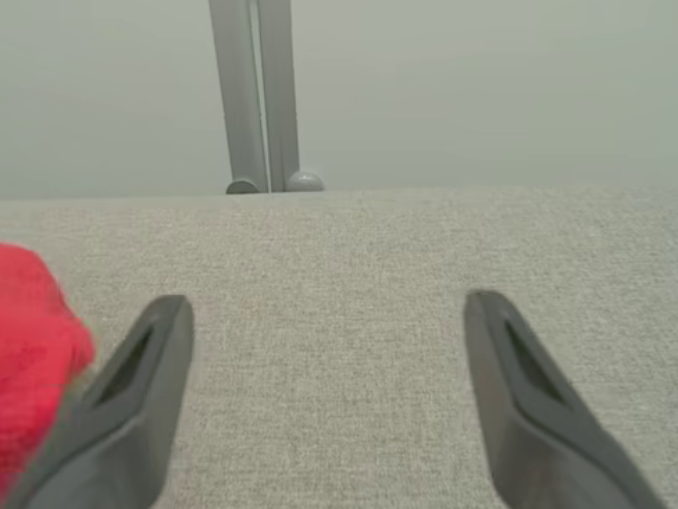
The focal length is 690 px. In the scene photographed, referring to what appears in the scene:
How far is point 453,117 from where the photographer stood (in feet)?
2.308

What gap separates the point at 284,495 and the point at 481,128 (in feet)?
1.815

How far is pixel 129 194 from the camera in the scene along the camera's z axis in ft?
2.446

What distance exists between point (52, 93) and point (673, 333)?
0.613 metres

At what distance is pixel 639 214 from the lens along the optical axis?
39.0 centimetres

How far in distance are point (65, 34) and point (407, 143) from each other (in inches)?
14.02

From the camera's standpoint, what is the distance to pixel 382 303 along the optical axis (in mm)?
309

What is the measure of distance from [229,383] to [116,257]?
122 millimetres

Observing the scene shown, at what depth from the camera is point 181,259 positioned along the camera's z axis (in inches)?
13.73

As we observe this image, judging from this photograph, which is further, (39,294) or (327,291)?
(327,291)

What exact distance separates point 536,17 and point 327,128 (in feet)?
0.737

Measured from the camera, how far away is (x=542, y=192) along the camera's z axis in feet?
1.362

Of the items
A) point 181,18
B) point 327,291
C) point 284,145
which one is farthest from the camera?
point 284,145

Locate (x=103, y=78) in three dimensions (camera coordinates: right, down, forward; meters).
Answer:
(-0.235, -0.175, 0.676)

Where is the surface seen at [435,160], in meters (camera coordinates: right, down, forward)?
(0.101, -0.098, 0.730)

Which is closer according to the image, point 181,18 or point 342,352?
point 342,352

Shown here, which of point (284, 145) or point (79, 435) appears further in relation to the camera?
point (284, 145)

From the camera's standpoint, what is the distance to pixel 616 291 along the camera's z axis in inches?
12.64

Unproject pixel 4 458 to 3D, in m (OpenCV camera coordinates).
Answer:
(-0.087, 0.053, 0.175)

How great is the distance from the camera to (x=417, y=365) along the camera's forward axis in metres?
0.276

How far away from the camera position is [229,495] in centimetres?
22.2

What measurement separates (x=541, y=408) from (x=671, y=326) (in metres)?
0.245

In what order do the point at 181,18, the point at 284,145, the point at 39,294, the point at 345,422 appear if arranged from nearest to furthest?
the point at 39,294, the point at 345,422, the point at 181,18, the point at 284,145
